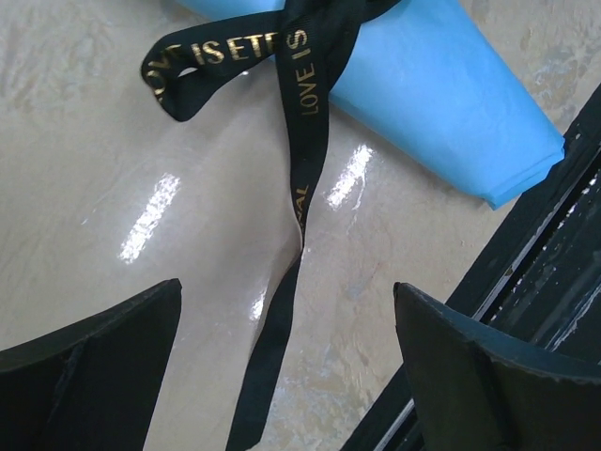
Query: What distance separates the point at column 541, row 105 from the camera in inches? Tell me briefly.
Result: 10 inches or so.
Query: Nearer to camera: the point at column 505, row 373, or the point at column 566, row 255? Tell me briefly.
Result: The point at column 505, row 373 is in front.
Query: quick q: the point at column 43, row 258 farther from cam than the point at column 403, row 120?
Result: yes
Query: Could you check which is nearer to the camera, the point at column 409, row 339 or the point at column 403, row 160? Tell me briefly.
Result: the point at column 409, row 339
